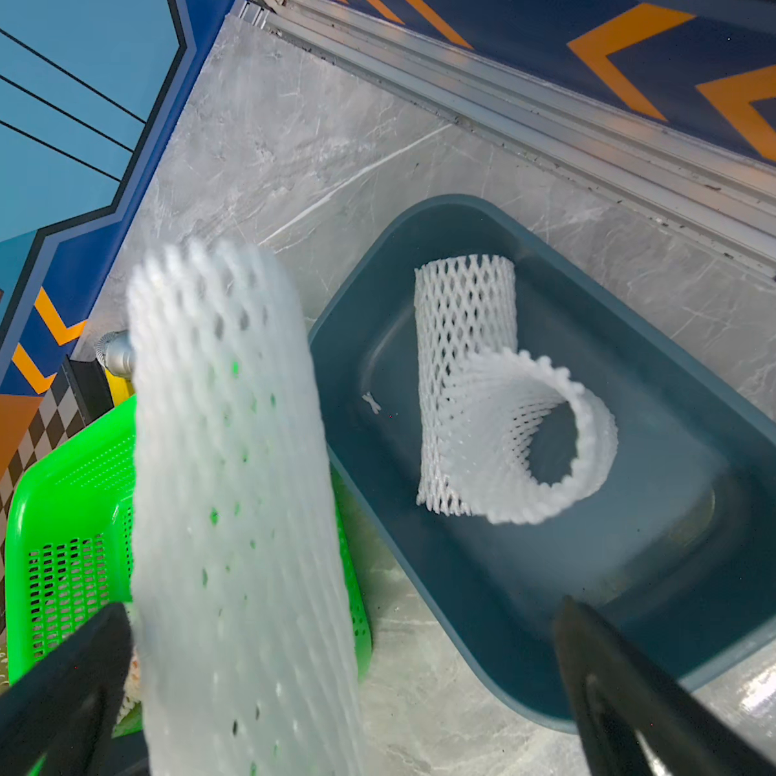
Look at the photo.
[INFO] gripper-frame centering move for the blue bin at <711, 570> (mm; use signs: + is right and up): [178, -86]
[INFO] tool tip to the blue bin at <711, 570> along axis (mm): 91
